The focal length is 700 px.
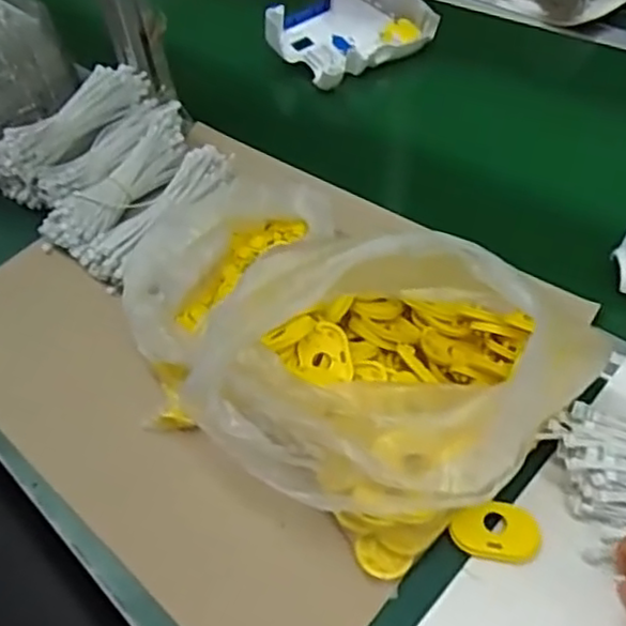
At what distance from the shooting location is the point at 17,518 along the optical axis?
1023 mm

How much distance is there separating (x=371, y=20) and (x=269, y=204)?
0.43 m

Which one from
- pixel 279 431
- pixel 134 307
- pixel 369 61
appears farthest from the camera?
pixel 369 61

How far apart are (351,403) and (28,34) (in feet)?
1.89

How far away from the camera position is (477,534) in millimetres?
471

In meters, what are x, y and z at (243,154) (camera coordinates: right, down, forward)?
(-0.071, -0.161, 0.697)

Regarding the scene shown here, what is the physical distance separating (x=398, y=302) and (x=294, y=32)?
494 millimetres

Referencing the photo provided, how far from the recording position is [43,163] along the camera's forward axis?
0.70m

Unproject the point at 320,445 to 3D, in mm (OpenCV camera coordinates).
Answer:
(3, 78, 435)

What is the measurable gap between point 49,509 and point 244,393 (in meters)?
0.18

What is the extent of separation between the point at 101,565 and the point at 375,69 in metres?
0.65

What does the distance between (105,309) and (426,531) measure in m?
0.46

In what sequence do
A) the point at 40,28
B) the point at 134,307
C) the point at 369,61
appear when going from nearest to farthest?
the point at 134,307 → the point at 40,28 → the point at 369,61

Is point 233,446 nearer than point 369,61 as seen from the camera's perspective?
Yes

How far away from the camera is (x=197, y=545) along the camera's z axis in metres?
0.78

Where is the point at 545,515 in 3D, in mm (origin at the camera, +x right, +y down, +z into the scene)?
(149, 128, 483)

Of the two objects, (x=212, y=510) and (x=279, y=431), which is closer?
(x=279, y=431)

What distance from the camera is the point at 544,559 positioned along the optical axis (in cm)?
46.5

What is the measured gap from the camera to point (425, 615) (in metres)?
0.45

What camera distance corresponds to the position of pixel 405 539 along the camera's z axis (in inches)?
18.34

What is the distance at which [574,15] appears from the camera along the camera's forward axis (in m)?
0.86

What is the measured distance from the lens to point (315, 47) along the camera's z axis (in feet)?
2.86
